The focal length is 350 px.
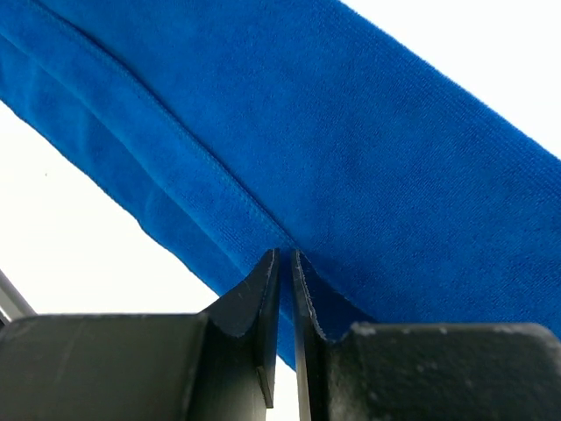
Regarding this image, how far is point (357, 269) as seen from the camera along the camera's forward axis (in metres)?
0.141

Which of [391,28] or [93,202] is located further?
[93,202]

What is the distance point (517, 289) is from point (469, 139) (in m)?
0.056

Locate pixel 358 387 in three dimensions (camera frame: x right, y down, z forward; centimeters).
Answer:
(0.8, 1.8, 3.6)

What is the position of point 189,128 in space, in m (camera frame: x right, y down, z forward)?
(-0.047, -0.042, 0.164)

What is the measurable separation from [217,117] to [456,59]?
0.325 ft

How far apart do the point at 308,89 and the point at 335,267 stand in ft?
0.240

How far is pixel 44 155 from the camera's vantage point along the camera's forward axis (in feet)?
0.749

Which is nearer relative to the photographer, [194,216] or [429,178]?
[429,178]

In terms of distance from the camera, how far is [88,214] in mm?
221

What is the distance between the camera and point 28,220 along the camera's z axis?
251 mm

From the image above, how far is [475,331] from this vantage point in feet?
0.108

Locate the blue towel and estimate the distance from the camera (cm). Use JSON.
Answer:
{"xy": [367, 132], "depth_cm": 13.0}

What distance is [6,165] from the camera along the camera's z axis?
0.248 meters

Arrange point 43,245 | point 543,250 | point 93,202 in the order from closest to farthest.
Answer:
point 543,250 → point 93,202 → point 43,245

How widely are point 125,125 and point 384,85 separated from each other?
127 millimetres

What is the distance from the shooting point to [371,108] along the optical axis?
128 mm

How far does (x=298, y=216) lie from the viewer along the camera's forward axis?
0.147 m
